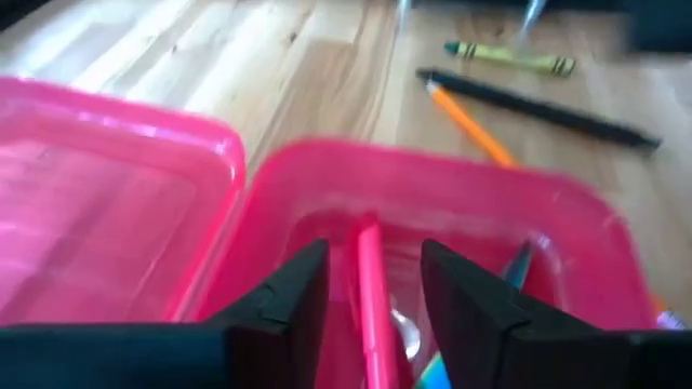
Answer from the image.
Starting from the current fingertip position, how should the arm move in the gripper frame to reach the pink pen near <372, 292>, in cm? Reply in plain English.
Relative to the jaws and in their own frame, the pink pen near <372, 292> is 0 cm left, 2 cm down and 1 cm forward.

